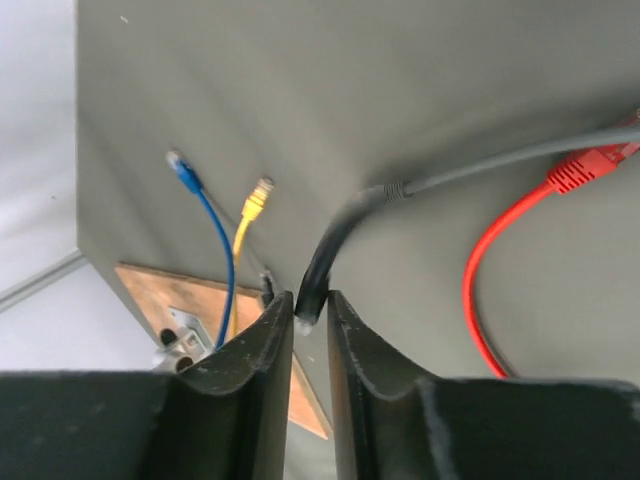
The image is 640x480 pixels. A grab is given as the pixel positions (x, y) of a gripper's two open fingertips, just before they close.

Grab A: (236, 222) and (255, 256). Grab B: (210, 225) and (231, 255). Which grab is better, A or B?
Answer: A

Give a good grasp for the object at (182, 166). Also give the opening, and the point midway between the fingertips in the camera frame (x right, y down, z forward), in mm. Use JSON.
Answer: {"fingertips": [[238, 210], [259, 245]], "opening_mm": 36, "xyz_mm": [-63, -14, 352]}

